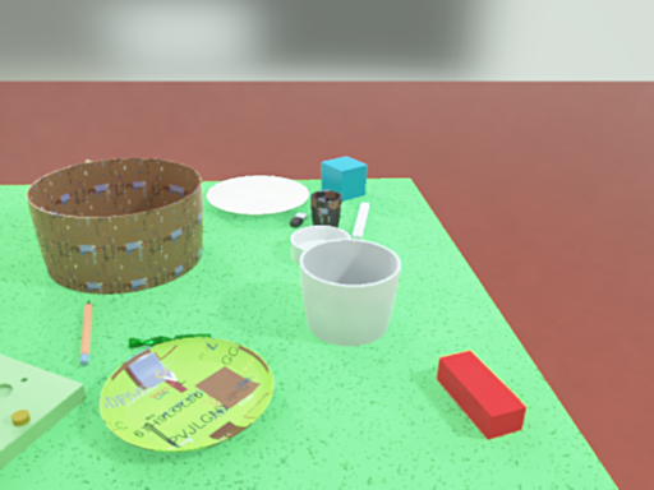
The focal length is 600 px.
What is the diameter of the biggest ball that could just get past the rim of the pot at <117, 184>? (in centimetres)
Roughly 21 cm.

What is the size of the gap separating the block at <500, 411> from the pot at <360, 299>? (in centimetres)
Roughly 8 cm.

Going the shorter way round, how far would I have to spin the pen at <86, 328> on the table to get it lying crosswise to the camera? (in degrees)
Roughly 73 degrees.

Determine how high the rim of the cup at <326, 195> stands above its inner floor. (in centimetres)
Roughly 5 cm.

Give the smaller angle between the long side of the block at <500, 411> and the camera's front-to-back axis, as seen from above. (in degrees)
Roughly 22 degrees.

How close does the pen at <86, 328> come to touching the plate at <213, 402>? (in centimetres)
Roughly 5 cm.

